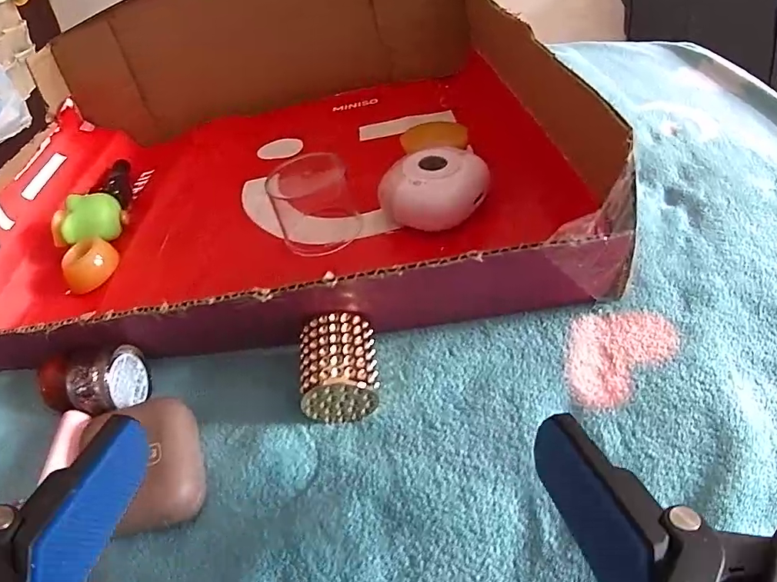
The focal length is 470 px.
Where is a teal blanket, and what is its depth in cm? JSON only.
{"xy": [386, 580], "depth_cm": 11.1}
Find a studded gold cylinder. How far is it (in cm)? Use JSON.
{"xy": [339, 382], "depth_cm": 14.0}
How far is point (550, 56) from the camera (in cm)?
16.1
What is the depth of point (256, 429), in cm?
15.9
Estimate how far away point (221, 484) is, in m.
0.14
